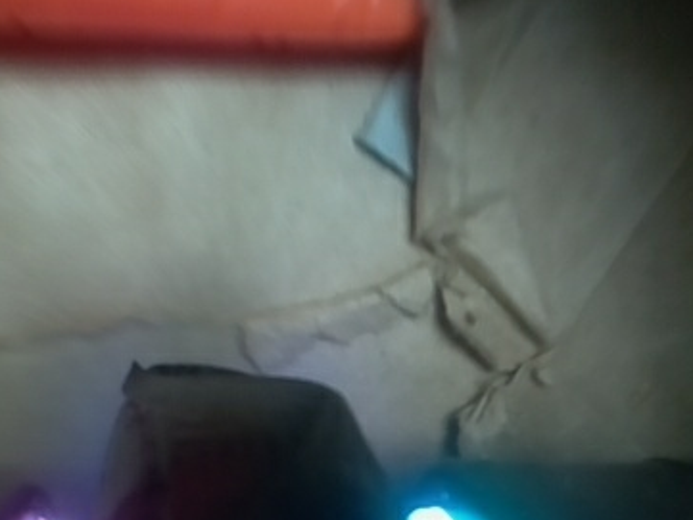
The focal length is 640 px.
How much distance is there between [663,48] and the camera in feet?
0.354

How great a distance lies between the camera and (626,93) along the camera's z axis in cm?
10.6

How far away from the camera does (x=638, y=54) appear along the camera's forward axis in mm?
107

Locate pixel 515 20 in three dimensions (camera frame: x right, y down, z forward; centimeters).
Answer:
(2.5, -3.5, 9.9)

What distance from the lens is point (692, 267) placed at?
0.113 meters

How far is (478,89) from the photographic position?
9.7 cm

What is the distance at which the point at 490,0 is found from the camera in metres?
0.097

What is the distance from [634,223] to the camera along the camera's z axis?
108 millimetres

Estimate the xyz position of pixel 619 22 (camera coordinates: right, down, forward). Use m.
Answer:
(0.042, -0.036, 0.105)

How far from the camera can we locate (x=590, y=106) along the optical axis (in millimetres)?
104

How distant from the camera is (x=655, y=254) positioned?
11.0cm
